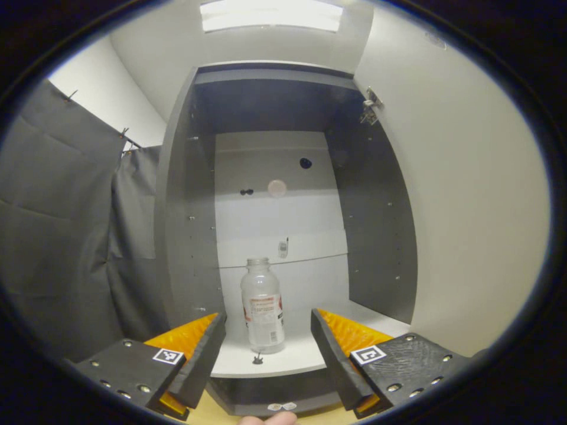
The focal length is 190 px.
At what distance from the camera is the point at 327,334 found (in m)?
0.10

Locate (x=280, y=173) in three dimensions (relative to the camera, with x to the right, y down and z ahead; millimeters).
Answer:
(-7, -137, 581)

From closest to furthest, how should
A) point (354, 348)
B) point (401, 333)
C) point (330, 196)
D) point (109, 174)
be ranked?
point (354, 348) < point (401, 333) < point (330, 196) < point (109, 174)

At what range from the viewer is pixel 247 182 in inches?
21.68

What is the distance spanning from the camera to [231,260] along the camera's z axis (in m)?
0.49

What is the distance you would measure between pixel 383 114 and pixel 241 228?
479 mm

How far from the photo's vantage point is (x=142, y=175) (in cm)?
91.3

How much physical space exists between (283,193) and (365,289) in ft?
1.31

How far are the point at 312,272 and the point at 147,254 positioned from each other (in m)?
0.81

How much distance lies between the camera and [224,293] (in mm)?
459

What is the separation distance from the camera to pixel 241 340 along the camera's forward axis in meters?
0.33

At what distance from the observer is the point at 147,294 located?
68.1 cm

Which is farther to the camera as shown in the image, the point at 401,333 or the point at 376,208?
the point at 376,208

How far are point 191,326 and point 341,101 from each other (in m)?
0.60

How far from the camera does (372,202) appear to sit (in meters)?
0.42

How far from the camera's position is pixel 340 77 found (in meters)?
0.36

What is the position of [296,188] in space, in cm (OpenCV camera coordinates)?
(4.2, -8.6, 58.0)

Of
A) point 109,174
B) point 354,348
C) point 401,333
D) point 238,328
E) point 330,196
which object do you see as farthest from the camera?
point 109,174

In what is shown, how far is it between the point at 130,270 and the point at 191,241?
805 millimetres

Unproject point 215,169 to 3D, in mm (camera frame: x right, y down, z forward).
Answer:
(-208, -153, 541)

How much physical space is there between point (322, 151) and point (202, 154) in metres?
0.42

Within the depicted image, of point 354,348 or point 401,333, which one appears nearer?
point 354,348

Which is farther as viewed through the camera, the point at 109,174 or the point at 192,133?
the point at 109,174
